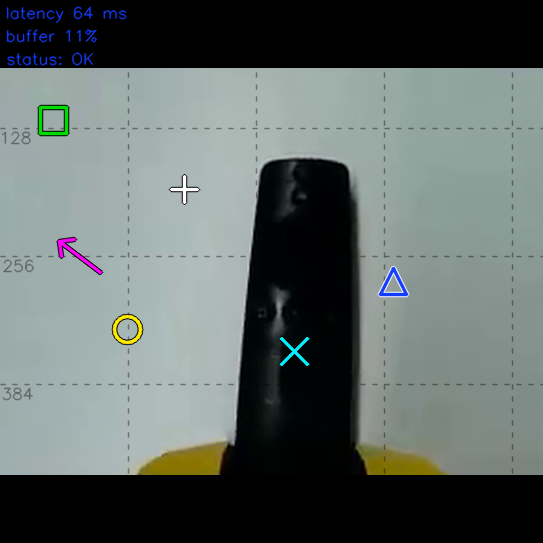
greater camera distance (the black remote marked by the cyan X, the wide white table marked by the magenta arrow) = wide white table
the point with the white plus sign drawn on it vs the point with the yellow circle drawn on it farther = point with the white plus sign drawn on it
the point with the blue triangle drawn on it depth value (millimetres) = 151
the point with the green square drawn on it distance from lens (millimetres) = 211
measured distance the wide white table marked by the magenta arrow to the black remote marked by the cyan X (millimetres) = 131
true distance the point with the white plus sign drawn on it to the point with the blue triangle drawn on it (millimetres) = 103
